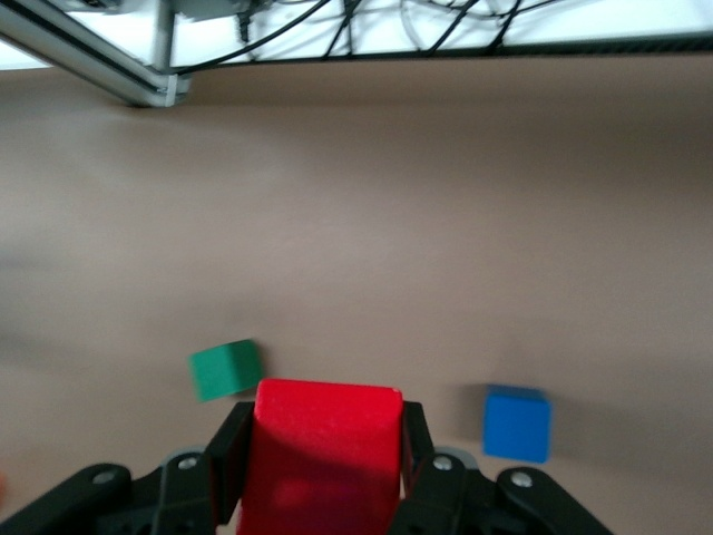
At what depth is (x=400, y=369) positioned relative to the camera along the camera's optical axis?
1.389ft

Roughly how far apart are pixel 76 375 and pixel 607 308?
1.997ft

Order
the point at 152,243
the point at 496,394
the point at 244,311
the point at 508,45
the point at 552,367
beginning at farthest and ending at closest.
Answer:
1. the point at 152,243
2. the point at 244,311
3. the point at 508,45
4. the point at 552,367
5. the point at 496,394

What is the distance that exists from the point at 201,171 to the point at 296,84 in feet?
0.492

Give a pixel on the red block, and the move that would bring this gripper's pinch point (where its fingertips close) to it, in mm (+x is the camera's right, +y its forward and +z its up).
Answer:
(325, 447), offset (0, -29, 4)

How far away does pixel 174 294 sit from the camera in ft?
1.658

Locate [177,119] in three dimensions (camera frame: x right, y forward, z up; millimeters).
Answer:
(-220, 518, 181)

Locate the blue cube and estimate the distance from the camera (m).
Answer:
(518, 421), 0.338 m

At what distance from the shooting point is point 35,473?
553 millimetres

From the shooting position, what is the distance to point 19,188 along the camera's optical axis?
59.1 cm

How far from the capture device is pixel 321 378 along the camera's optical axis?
0.447 m

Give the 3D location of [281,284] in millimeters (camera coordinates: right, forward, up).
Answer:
(-84, 466, -17)

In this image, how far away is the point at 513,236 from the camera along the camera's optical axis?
0.400 metres

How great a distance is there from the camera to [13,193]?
0.593m

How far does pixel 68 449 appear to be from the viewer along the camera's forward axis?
54.0cm

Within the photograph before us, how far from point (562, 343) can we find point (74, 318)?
1.877 feet

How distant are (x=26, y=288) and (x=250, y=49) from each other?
1.430 ft

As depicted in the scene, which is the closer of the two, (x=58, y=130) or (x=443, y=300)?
(x=443, y=300)

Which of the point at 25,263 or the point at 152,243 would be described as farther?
the point at 25,263
